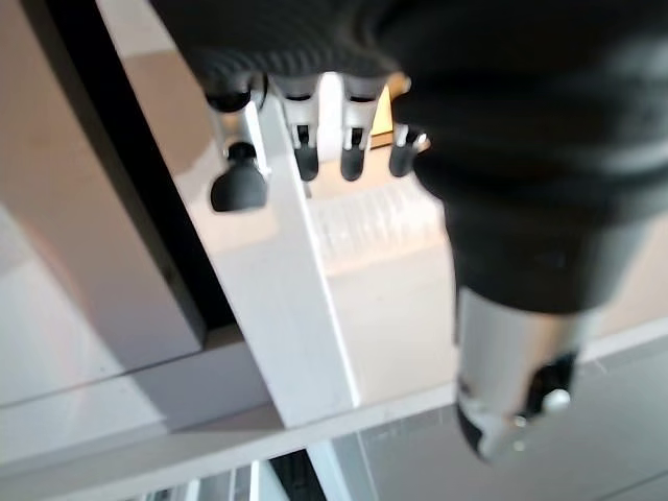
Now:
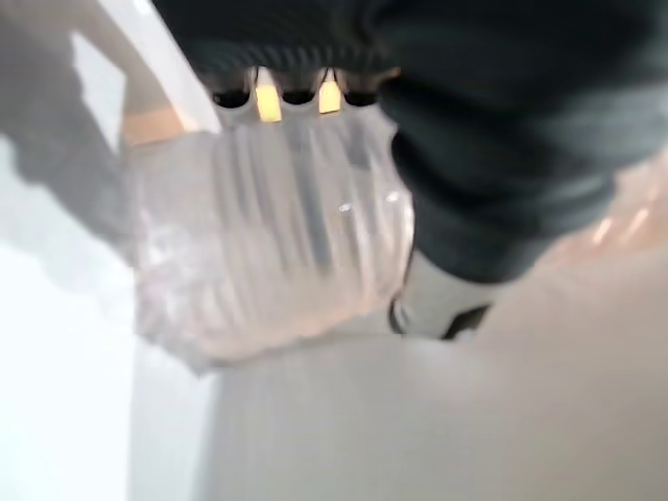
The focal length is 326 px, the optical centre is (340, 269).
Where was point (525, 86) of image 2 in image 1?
on the gripper
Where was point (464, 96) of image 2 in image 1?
on the gripper
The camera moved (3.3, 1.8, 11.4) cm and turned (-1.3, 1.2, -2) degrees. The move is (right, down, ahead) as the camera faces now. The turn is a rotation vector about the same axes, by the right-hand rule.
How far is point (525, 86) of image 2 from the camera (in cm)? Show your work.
Match in image 1: it moves with the camera, so can't triangulate
Depth by eye ~ 4.6 cm
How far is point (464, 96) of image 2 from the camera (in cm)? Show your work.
Match in image 1: it moves with the camera, so can't triangulate
Depth by eye ~ 5.1 cm
